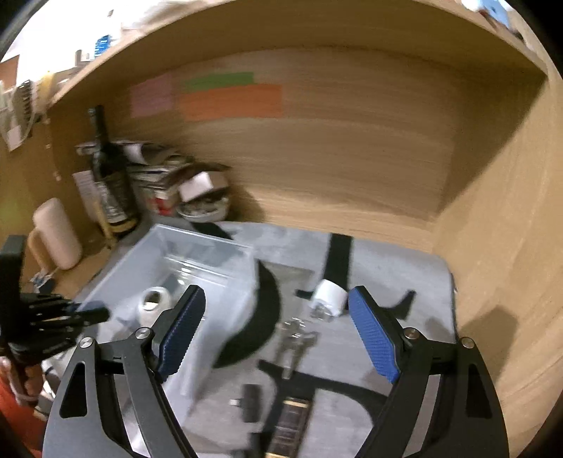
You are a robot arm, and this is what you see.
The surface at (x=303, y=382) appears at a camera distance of 7in.
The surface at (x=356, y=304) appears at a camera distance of 4in.
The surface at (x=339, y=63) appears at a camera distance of 10in.
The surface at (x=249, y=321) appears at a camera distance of 10in.
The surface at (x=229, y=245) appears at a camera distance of 10in.
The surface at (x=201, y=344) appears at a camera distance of 9in.
